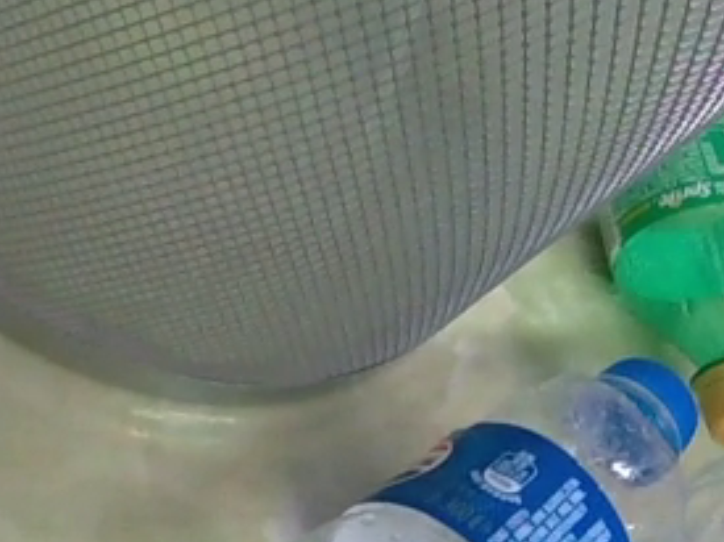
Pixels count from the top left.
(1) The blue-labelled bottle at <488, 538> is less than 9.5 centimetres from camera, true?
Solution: no
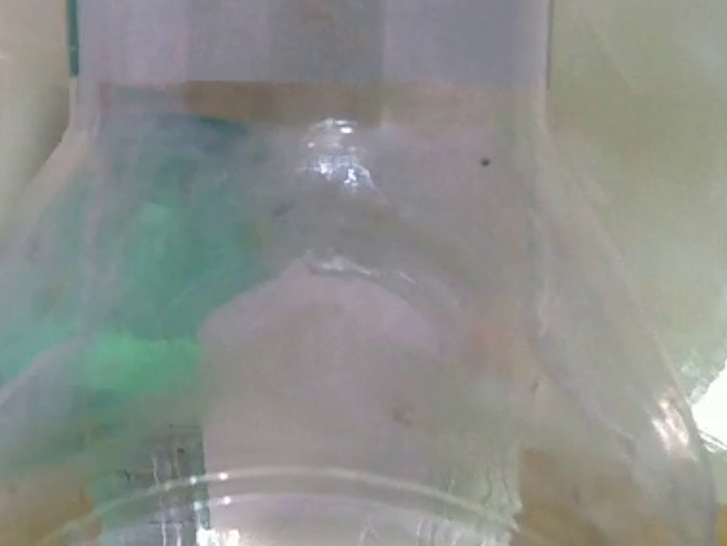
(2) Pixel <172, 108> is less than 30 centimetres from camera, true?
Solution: yes
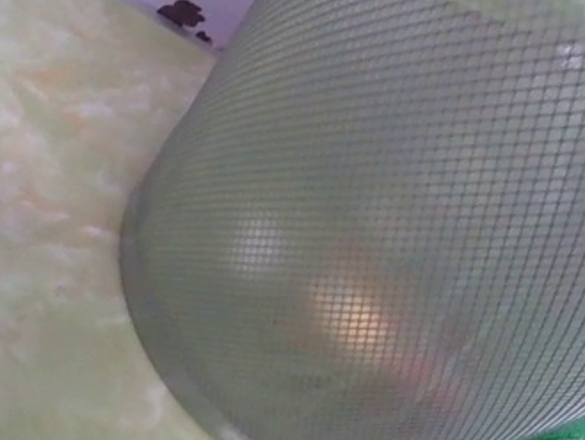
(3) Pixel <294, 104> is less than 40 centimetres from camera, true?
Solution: yes
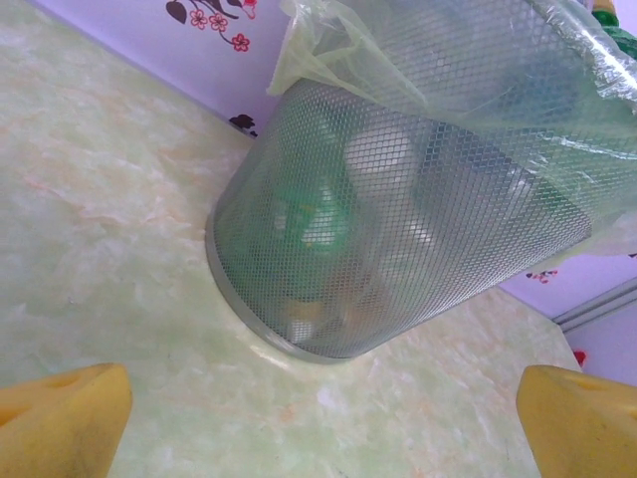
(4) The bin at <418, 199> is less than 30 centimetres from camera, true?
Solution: yes
